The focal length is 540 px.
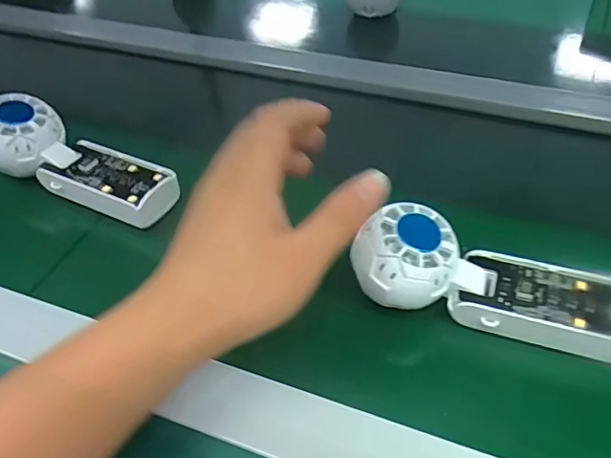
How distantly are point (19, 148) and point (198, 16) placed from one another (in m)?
0.411

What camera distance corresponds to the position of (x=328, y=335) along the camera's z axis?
0.346 meters

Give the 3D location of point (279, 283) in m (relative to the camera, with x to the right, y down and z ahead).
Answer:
(-0.012, 0.026, 0.259)

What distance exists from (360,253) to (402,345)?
0.082 meters

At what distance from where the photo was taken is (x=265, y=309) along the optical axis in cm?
26.0

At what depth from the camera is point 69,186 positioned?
16.51 inches

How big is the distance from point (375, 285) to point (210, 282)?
0.324ft

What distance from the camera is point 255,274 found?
0.837ft

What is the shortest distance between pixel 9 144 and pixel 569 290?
40.9 centimetres

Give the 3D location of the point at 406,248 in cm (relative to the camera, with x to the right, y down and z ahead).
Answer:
(5.7, 1.1, 30.1)

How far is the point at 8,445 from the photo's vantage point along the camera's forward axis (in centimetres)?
22.2

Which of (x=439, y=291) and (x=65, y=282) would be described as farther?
(x=65, y=282)

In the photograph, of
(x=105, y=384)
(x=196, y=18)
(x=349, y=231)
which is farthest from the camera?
(x=196, y=18)

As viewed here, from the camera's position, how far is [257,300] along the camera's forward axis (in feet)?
0.842

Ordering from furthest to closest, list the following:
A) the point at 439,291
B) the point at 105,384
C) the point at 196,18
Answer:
1. the point at 196,18
2. the point at 439,291
3. the point at 105,384

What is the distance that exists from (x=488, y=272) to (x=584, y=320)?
0.195 feet

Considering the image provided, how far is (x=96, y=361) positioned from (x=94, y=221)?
21.9 cm

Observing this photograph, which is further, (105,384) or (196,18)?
(196,18)

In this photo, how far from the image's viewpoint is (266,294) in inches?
10.13

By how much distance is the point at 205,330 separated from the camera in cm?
25.6

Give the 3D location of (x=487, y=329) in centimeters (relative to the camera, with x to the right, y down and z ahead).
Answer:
(10.7, 5.9, 30.9)

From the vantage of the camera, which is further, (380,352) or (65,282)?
(65,282)

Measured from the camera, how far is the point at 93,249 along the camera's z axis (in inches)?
16.96
